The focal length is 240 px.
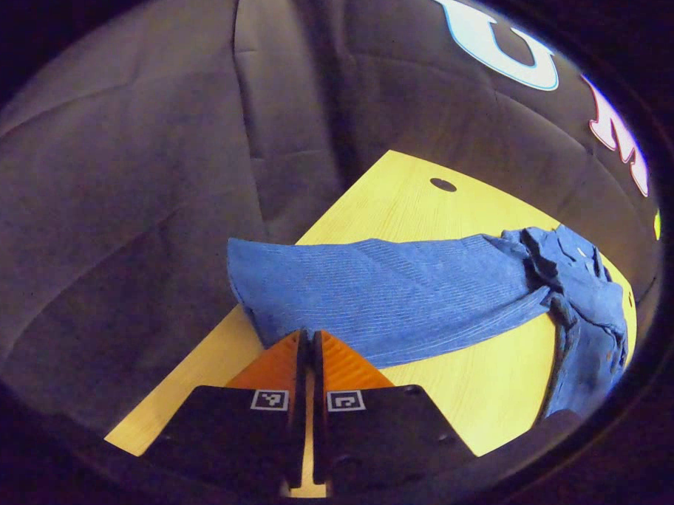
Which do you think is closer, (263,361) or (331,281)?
(263,361)

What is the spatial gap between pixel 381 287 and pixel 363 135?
47.2 centimetres

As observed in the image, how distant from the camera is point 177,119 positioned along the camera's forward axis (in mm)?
301

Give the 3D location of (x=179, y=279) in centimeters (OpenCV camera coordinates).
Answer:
(-38.4, 7.5, 48.3)

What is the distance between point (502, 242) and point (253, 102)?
21.78 inches

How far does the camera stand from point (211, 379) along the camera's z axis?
0.118 meters

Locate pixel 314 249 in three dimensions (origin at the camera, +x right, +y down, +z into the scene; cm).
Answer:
(-2.1, -0.3, 21.6)

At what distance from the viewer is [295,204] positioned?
669 mm

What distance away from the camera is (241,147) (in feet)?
1.521

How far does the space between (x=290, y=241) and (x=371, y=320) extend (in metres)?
0.608

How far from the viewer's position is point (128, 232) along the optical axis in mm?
324

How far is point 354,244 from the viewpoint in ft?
0.751

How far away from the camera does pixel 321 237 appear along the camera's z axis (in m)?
0.241

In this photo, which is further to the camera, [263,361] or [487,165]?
[487,165]

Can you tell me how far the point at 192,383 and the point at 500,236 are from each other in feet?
1.343

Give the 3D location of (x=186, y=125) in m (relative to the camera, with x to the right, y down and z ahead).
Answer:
(-0.279, -0.284, 0.324)

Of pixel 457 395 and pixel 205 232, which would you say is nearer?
pixel 457 395

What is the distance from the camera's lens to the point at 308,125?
497 mm

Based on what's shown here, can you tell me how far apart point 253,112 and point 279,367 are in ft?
1.807

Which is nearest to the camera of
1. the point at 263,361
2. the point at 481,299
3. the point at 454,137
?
the point at 263,361

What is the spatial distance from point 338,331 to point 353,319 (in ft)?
0.053

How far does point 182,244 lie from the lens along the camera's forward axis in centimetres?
45.8

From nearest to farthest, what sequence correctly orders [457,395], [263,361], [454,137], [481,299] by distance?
[263,361] → [457,395] → [481,299] → [454,137]
